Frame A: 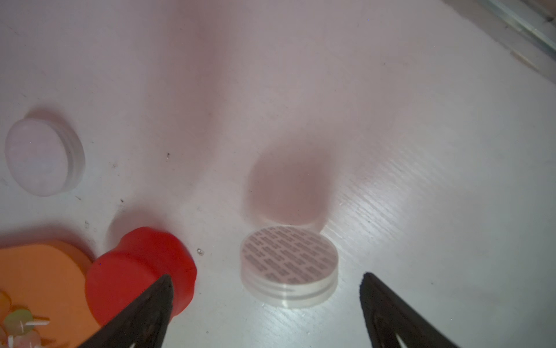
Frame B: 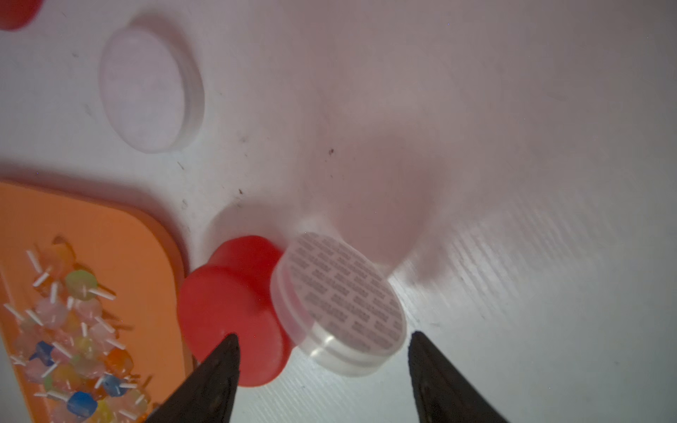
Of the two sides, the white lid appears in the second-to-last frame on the left.
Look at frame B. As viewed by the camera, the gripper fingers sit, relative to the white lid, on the right.
